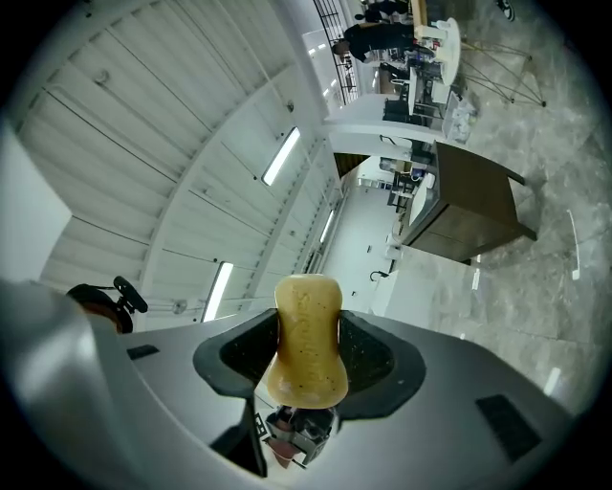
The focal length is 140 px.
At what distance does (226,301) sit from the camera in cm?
214.2

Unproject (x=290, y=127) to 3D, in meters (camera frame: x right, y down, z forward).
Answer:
(-0.347, -2.151, 2.349)

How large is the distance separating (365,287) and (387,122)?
15.368ft

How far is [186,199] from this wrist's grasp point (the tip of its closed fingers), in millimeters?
1866

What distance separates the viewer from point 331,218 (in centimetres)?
480.1

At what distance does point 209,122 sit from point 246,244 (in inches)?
71.91

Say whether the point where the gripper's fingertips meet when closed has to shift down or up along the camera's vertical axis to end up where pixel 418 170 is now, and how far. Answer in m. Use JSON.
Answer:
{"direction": "up", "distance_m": 0.562}

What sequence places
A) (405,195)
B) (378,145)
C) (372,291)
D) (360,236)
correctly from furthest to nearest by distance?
(360,236), (372,291), (378,145), (405,195)

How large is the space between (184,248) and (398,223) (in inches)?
227.52

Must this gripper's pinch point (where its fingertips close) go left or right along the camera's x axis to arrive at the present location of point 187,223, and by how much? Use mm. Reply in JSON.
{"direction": "left", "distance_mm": 1387}

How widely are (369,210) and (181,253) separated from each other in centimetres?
547.6

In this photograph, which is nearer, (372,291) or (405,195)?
(405,195)

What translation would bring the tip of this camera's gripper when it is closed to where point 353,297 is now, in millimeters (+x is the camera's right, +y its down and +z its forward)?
(1551, 1912, 4529)

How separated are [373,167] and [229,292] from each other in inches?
242.41

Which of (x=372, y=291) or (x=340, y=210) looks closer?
(x=372, y=291)

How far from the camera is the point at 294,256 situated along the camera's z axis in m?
4.013

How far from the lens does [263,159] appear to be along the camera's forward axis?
6.878ft

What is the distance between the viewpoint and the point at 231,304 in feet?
7.467

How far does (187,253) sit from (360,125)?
3.738 m

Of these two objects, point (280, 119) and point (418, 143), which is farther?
point (418, 143)

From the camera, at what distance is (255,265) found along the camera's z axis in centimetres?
267.8

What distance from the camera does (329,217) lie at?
15.207 ft

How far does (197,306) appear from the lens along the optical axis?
1.678m

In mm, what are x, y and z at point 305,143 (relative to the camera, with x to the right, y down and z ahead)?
(-64, -2205, 2924)

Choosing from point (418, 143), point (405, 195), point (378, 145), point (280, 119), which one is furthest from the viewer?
point (378, 145)

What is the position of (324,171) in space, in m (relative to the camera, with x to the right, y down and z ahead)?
(0.508, -2.122, 4.229)

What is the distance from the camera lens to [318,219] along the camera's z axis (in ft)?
14.986
